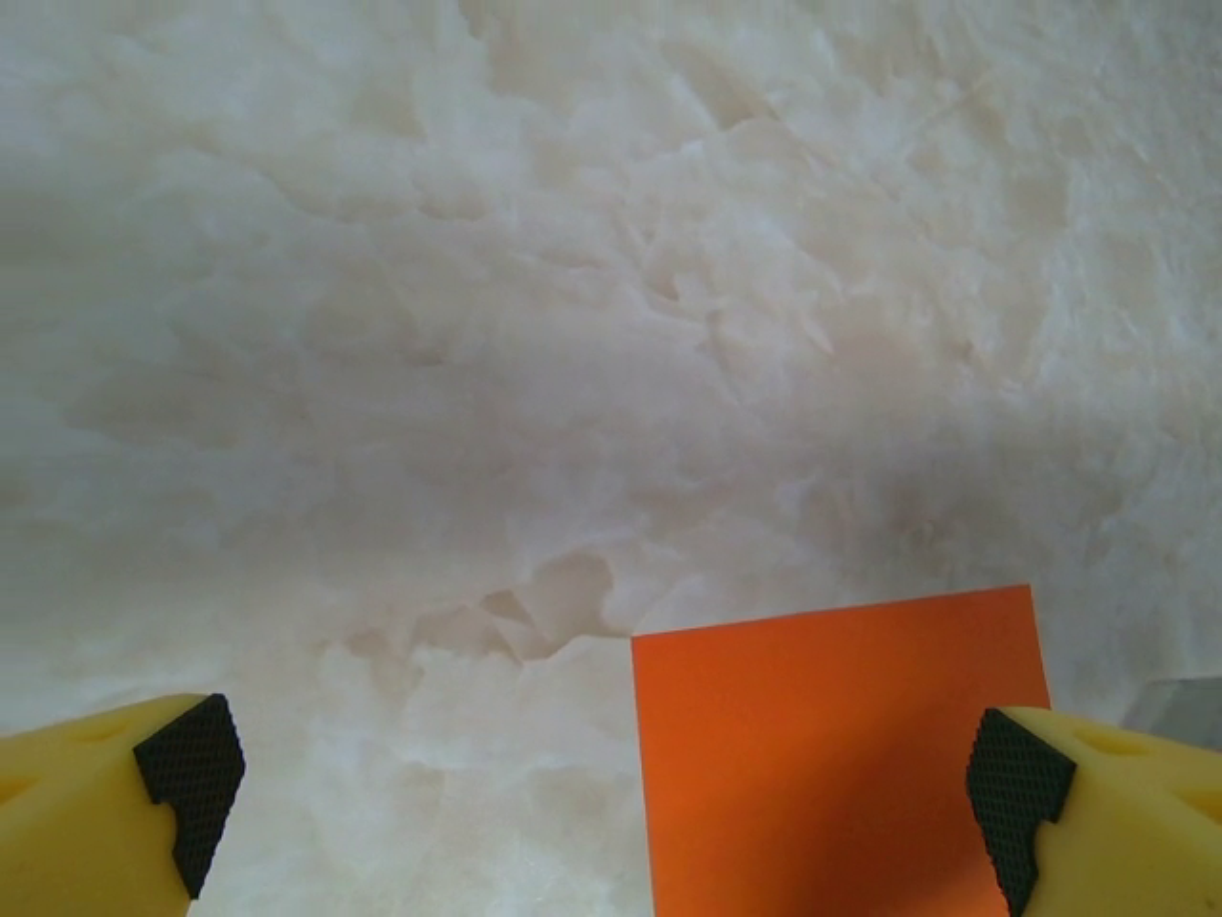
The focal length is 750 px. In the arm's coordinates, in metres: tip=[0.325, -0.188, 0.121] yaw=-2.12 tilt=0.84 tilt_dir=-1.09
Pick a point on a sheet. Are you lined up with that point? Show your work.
Sheet: pixel (841, 767)
Spot straight below the gripper: (383, 691)
Offset right in the picture ≈ 0.154 m
Offset up in the picture ≈ -0.027 m
Picture right, in the arm's axes = (cos(yaw), sin(yaw)) = (cos(-2.12), sin(-2.12)) = (-0.522, -0.853)
Picture up, in the arm's axes = (-sin(yaw), cos(yaw)) = (0.853, -0.522)
Move = offset right × picture right + offset up × picture up = 0.154 × (-0.522, -0.853) + (-0.027) × (0.853, -0.522) = (-0.103, -0.117) m
New position = tip + move = (0.325, -0.188) + (-0.103, -0.117) = (0.222, -0.305) m
Length of the move = √((-0.103)² + (-0.117)²) = 0.156 m
Lined up (within 0.02 m)? 0.156 ≥ 0.02, so no
